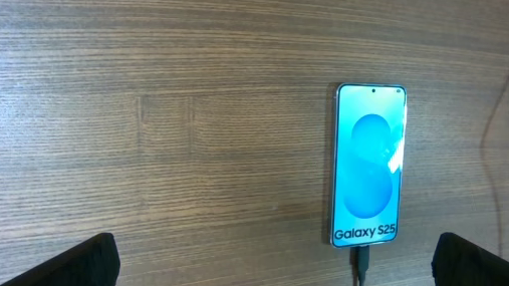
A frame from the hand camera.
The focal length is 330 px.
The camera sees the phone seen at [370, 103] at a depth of 28.7 cm.
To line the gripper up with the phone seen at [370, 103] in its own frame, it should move 8.2 cm right and 2.9 cm down.
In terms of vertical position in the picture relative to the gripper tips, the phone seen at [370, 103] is further up.
